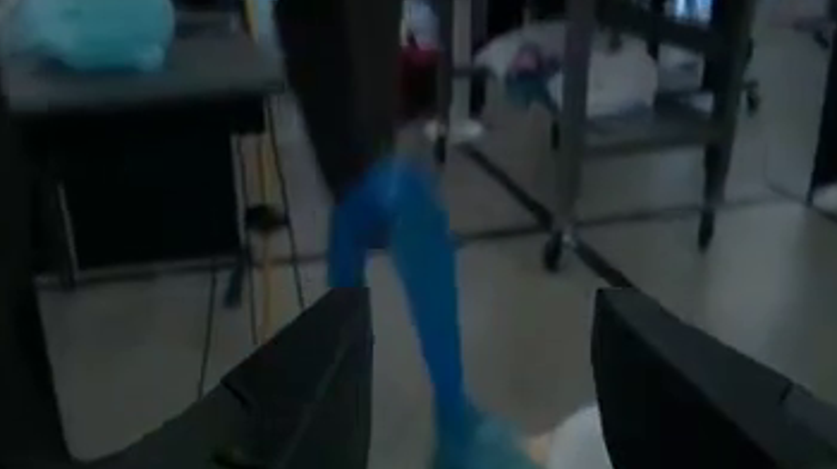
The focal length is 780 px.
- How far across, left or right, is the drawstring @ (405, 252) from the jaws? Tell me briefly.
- It comes to 0.9 cm to the left.
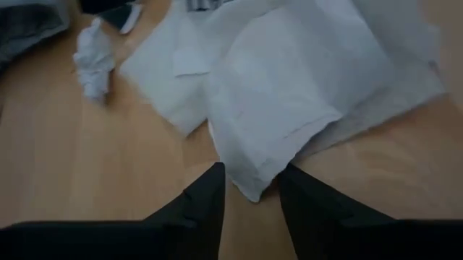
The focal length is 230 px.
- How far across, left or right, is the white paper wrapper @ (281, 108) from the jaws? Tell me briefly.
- It comes to 1.3 cm to the right.
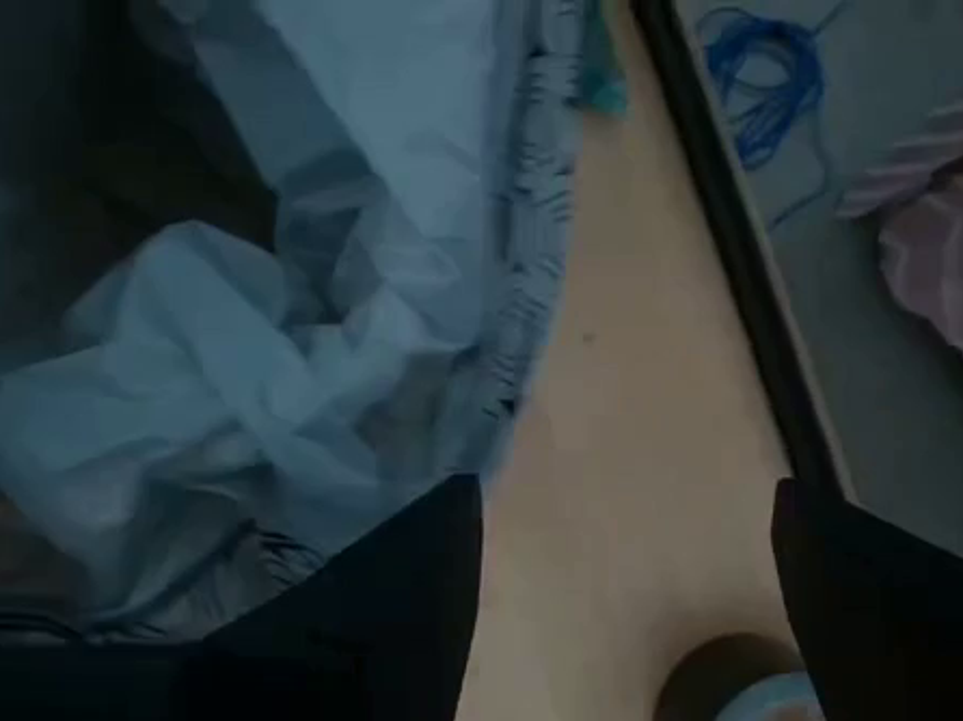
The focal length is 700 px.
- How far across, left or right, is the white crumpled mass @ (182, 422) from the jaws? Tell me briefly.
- It comes to 6.2 cm to the left.
